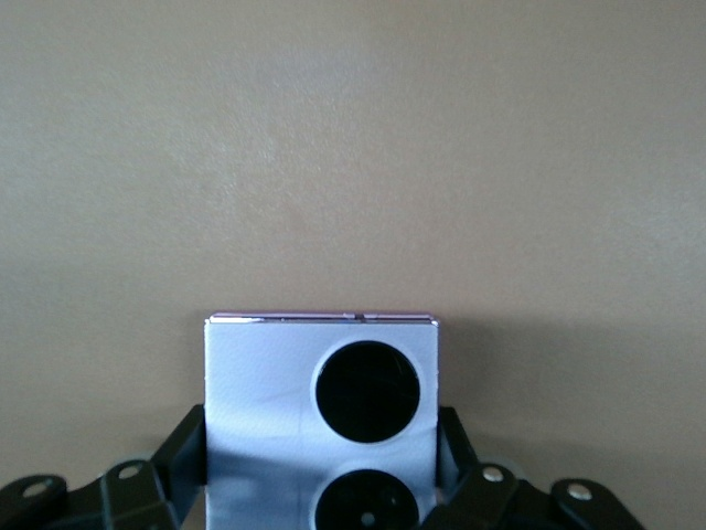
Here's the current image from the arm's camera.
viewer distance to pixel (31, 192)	150 millimetres
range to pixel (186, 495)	126 millimetres
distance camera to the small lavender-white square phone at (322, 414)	131 millimetres
